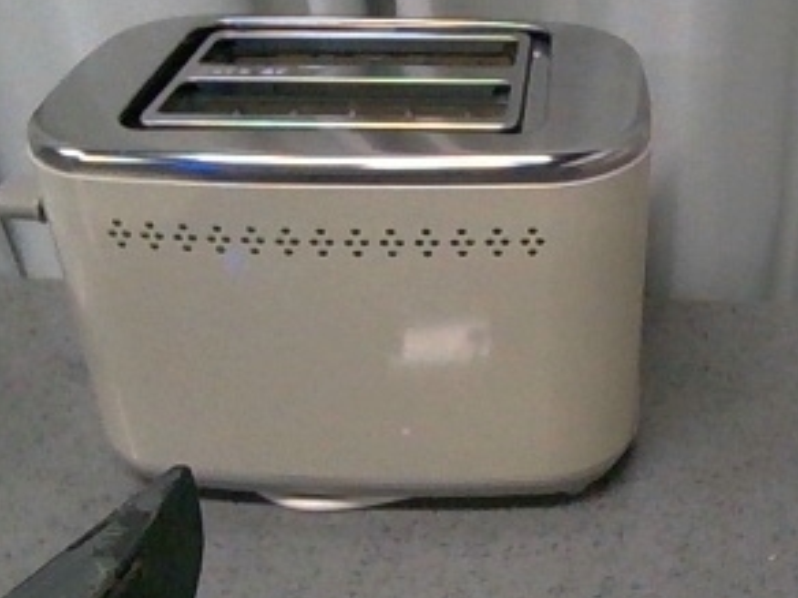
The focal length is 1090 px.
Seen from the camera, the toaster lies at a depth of 41.3cm.
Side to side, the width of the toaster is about 23.3cm.
